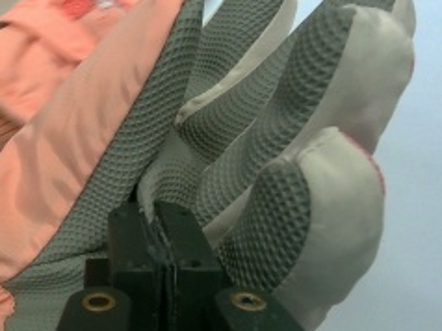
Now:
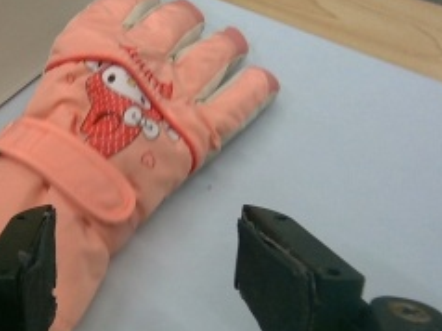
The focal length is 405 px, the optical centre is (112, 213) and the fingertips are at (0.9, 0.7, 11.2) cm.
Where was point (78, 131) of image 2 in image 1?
[56, 5]
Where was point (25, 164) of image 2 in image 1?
[20, 27]
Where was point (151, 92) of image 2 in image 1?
out of view
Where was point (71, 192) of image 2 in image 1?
[52, 39]
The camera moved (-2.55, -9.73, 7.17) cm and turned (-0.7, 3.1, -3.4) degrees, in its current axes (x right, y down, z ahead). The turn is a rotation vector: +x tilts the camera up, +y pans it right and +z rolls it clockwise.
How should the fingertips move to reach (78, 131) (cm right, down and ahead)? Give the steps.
In image 1: (56, 5)
Lens distortion: small
Corrected for the turn = (56, 5) rotated by (0.7, -3.1, 3.4) degrees = (46, -7)
Disparity in y = -7 - 131 = -138 px
Pixels from centre = -7 - 213 = -220 px
Depth = (focal length * move down - pixels from centre * move ahead) / disparity = (405 * (-9.73) - (-220) * 7.17) / (-138) = (-3940.65 - (-1577.4)) / (-138) = -2363.25 / (-138) = 17.1 cm
Right of the camera = (x - centre x) * depth / focal length = (78 - 112) * 17.1 / 405 = -1.4 cm
Down from the camera = (y - centre y) * depth / focal length = (131 - 213) * 17.1 / 405 = -3.5 cm
Offset = (right, down, depth) - fingertips = (-1.4, -3.5, 17.1) - (0.9, 0.7, 11.2) = (-2.3, -4.2, 5.9) cm
Between the fingers? no
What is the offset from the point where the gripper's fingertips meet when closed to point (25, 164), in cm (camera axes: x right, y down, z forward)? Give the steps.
In image 1: (20, 27)
Lens distortion: small
Corrected for the turn = (20, 27) rotated by (0.7, -3.1, 3.4) degrees = (8, 13)
Disparity in y = 13 - 164 = -151 px
Pixels from centre = 13 - 213 = -200 px
Depth = (focal length * move down - pixels from centre * move ahead) / disparity = (405 * (-9.73) - (-200) * 7.17) / (-151) = (-3940.65 - (-1434)) / (-151) = -2506.65 / (-151) = 16.6 cm
Right of the camera = (x - centre x) * depth / focal length = (25 - 112) * 16.6 / 405 = -3.6 cm
Down from the camera = (y - centre y) * depth / focal length = (164 - 213) * 16.6 / 405 = -2.0 cm
Offset = (right, down, depth) - fingertips = (-3.6, -2.0, 16.6) - (0.9, 0.7, 11.2) = (-4.5, -2.7, 5.4) cm
Between the fingers? no
